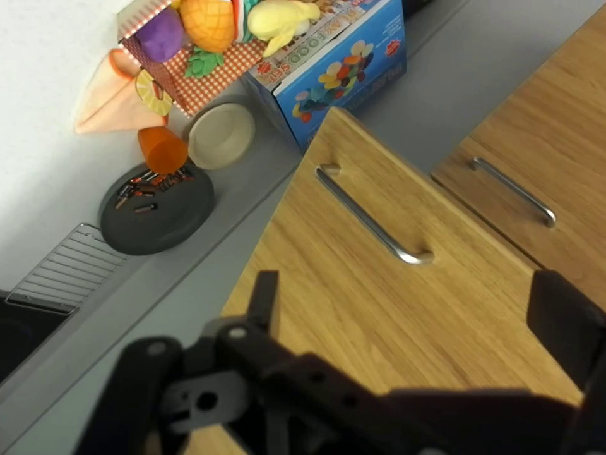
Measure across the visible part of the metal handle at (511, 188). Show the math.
Real size ≈ 10.6 cm
Edge pixels: (472, 158), (555, 222)
Apparent size = √((555 - 472)² + (222 - 158)²) = 105 px
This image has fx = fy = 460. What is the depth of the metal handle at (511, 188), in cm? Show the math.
Depth = focal length × real size / apparent size = 460 × 10.6 / 105 = 46.4 cm
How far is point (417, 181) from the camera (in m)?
0.345
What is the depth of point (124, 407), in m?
0.090
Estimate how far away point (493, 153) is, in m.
0.521
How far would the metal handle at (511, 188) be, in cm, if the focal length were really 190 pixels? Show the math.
Depth = focal length × real size / apparent size = 190 × 10.6 / 105 = 19.2 cm
